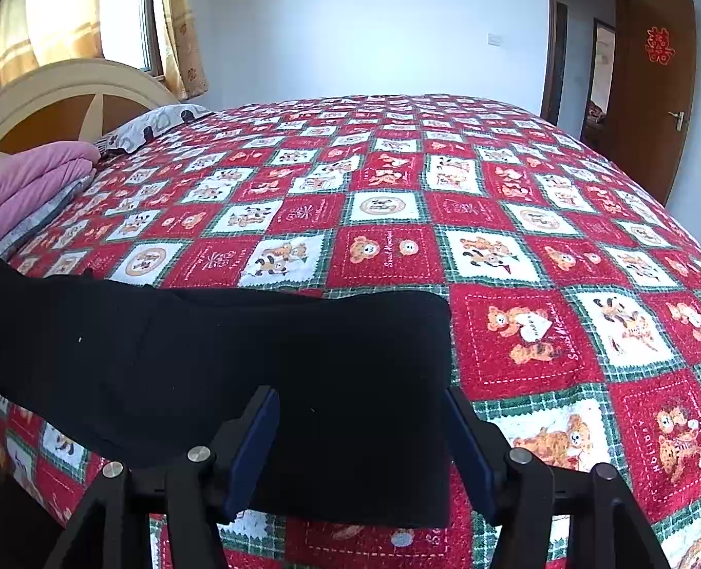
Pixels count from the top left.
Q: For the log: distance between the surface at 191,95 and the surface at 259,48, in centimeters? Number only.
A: 74.0
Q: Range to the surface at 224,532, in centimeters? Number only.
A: 12.5
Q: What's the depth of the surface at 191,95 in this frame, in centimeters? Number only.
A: 149.5
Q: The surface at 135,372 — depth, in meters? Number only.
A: 0.193
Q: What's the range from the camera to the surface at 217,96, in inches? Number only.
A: 78.3
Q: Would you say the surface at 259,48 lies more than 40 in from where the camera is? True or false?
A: true
